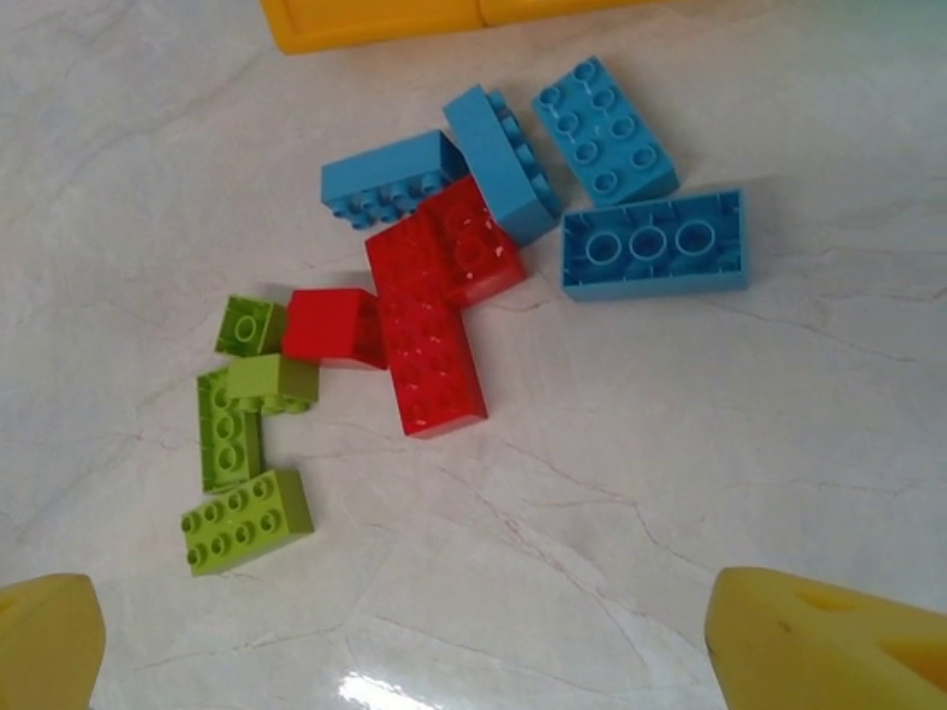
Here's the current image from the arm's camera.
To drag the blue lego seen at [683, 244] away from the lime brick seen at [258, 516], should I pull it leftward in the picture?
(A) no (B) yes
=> A
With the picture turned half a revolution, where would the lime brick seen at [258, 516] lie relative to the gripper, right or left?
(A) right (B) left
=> A
